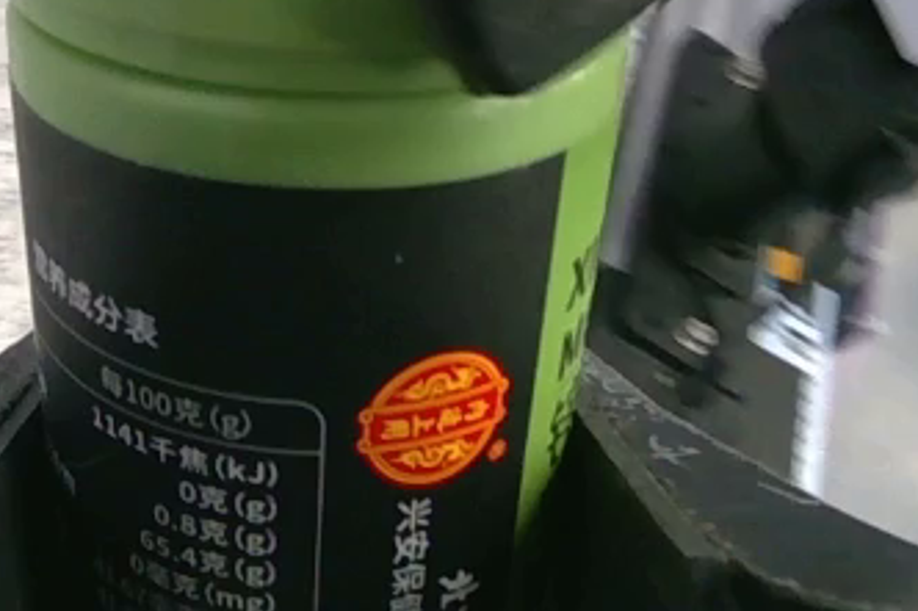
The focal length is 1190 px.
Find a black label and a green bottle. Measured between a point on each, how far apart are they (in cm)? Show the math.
Black label: at (286, 330), depth ~ 8.8 cm
Green bottle: at (311, 219), depth ~ 8.4 cm
Offset in the image plane ~ 0.8 cm
Depth offset = 8.8 - 8.4 = 0.4 cm
Total distance = sqrt(offset in the image plane**2 + depth offset**2) = sqrt(0.8**2 + 0.4**2) = 0.9 cm
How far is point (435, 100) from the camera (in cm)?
8.0
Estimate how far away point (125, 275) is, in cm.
9.0
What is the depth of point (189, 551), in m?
0.099
